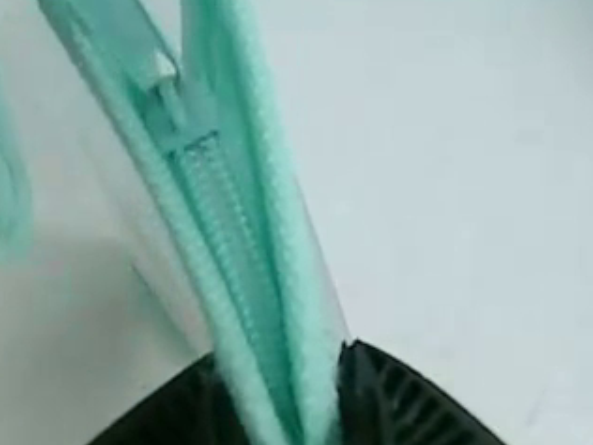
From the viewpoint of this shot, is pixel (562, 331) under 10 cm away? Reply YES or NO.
NO
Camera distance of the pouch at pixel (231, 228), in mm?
Its depth is about 130 mm.
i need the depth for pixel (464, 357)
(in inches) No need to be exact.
Maybe 12 in.
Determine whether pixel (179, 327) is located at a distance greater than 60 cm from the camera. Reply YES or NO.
NO
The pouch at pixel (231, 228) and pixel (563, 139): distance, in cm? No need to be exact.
~28 cm
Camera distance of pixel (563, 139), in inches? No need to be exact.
15 in.
